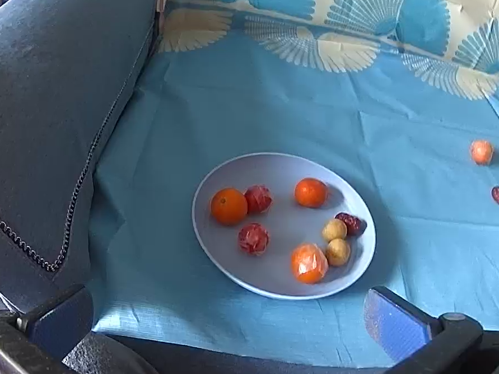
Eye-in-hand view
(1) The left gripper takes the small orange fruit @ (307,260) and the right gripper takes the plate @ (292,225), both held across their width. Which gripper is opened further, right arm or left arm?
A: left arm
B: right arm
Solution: B: right arm
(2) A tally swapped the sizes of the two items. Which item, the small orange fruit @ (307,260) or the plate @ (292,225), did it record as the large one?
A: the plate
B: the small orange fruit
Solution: B: the small orange fruit
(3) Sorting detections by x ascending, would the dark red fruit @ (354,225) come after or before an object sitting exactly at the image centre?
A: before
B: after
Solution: B: after
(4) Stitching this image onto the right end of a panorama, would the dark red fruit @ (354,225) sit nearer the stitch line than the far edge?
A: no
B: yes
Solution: A: no
